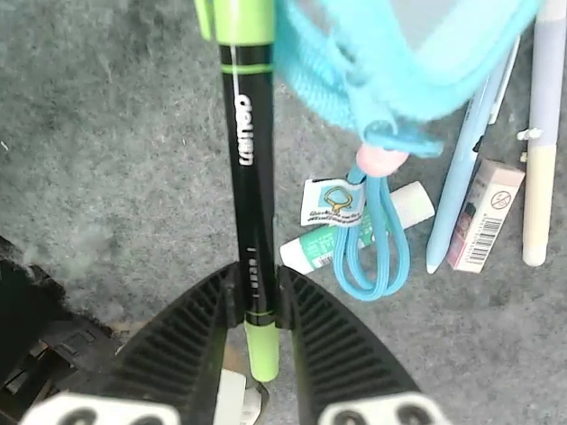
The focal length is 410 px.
The cream pen @ column 536, row 159 lies at roughly 20cm from the camera.
The estimated distance from the pale blue pen @ column 467, row 177 to the white-and-green tube @ column 408, row 204 is 3cm.
The spot at column 166, row 248 lies at roughly 23cm from the camera.
The camera is separated from the white-and-green tube @ column 408, row 204 by 20cm.
The direct distance between the eraser @ column 485, row 214 and the cream pen @ column 536, row 159 works out to 4cm.
